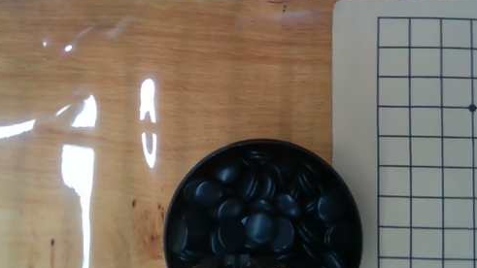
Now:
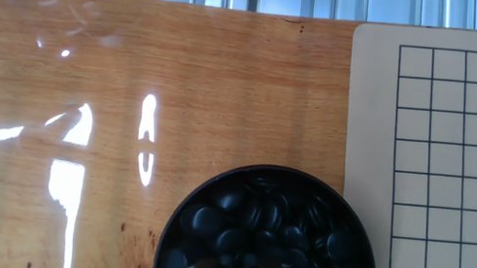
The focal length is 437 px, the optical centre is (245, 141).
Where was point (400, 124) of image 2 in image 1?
[382, 92]
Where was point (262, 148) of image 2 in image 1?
[255, 123]
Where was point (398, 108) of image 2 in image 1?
[379, 77]
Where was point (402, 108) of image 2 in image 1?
[383, 77]
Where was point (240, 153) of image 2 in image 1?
[234, 130]
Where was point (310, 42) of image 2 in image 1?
[293, 20]
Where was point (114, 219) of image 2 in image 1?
[125, 197]
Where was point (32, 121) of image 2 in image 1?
[42, 113]
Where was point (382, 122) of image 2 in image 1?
[364, 92]
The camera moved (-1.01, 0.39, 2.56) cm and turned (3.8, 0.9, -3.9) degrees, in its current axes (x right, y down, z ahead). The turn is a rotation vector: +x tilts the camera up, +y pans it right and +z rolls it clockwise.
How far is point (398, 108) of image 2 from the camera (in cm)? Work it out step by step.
In image 1: (379, 77)
Lens distortion: small
With the camera's turn undone = (379, 77) rotated by (-3.8, -0.9, 3.9) degrees = (374, 115)
Shift in x = 374 - 398 = -24 px
Pixels from centre = 374 - 245 = 129 px
Depth = (focal length * move right - pixels from centre * move ahead) / shift = (437 * (-1.01) - 129 * 2.56) / (-24) = (-441.37 - 330.24) / (-24) = -771.61 / (-24) = 32.2 cm
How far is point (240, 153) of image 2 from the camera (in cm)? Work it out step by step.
In image 1: (234, 130)
Lens distortion: small
With the camera's turn undone = (234, 130) rotated by (-3.8, -0.9, 3.9) degrees = (227, 158)
Shift in x = 227 - 240 = -13 px
Pixels from centre = 227 - 245 = -18 px
Depth = (focal length * move right - pixels from centre * move ahead) / shift = (437 * (-1.01) - (-18) * 2.56) / (-13) = (-441.37 - (-46.08)) / (-13) = -395.29 / (-13) = 30.4 cm
